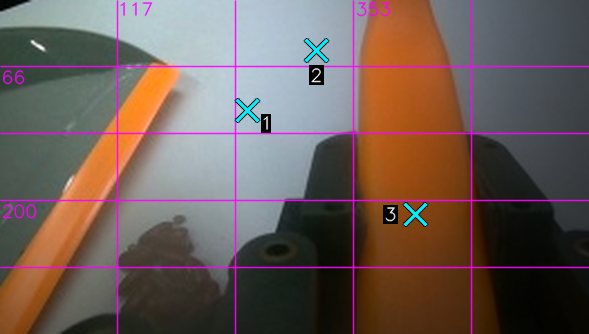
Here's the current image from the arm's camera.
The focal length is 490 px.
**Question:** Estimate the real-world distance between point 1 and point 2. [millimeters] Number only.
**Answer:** 69

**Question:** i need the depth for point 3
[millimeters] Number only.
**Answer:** 82

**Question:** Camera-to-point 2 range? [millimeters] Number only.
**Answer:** 315

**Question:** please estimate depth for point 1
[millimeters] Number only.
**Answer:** 281

